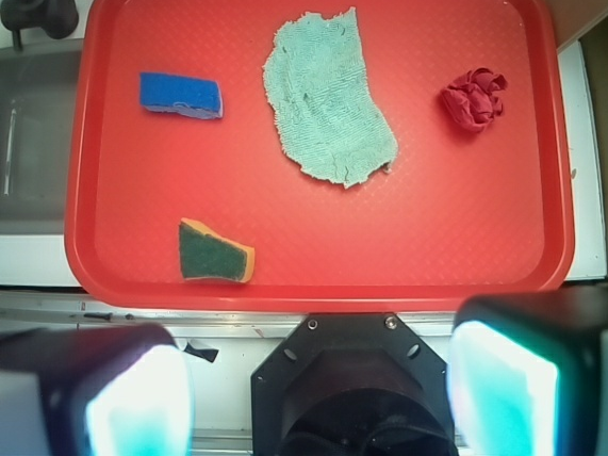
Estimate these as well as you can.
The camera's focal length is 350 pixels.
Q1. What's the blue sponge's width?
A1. 3.1 cm.

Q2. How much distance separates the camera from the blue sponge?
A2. 27.2 cm.

